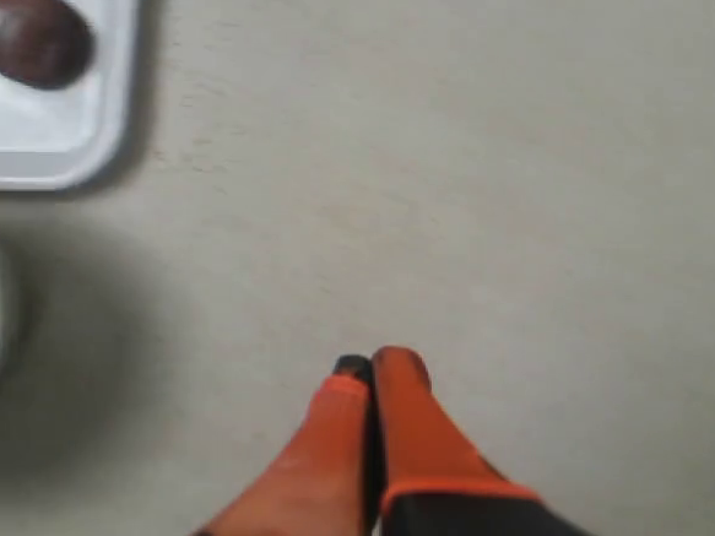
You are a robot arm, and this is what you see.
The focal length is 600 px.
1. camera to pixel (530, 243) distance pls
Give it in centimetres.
Approx. 25.9 cm.
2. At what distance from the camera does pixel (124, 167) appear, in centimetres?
Approx. 26.7 cm.
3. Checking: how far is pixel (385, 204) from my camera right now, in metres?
Approx. 0.262 m.
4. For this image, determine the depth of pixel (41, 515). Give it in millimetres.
Approx. 275 mm.
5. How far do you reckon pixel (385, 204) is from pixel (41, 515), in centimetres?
Approx. 20.4 cm.
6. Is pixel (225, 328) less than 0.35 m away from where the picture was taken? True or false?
True.
